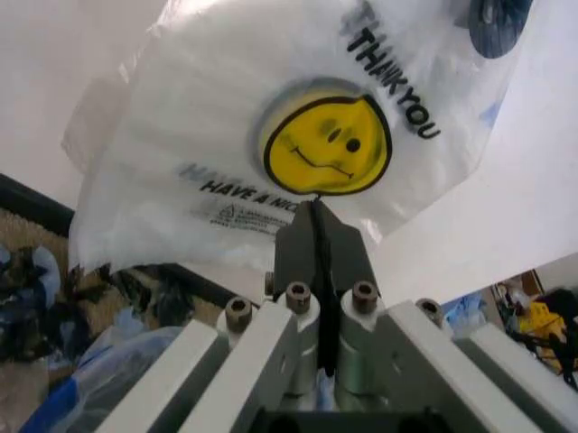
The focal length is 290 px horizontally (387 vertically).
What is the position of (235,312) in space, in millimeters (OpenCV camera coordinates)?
(-15, 21, 87)

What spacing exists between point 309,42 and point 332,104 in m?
0.05

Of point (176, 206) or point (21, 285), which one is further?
point (21, 285)

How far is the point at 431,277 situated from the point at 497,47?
15.88 inches

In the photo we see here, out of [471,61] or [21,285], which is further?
[21,285]

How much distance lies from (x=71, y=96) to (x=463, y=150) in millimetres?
413

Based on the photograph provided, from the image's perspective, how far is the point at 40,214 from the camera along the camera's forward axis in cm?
40.2

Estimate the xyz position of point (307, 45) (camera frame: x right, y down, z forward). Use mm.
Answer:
(14, -89, 202)

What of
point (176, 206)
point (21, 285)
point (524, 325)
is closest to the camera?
point (176, 206)

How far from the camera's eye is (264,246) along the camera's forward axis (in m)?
0.40

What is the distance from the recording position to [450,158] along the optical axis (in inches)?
12.57

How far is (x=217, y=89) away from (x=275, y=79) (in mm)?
42

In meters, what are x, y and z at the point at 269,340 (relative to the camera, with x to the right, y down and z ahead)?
(-0.004, 0.022, 0.068)

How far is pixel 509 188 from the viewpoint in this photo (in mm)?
396

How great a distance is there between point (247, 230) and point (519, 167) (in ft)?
1.16

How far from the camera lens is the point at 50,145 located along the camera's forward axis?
334 mm

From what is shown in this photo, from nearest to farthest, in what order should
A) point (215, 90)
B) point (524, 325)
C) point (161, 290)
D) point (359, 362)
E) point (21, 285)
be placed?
point (359, 362) < point (215, 90) < point (21, 285) < point (161, 290) < point (524, 325)

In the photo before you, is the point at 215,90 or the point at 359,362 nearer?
the point at 359,362

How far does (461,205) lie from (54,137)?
0.53m

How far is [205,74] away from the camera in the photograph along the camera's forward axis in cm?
19.5

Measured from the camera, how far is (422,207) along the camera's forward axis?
371 millimetres

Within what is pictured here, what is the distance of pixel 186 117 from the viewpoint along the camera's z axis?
0.21 metres

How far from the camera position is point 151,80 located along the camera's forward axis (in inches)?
7.36
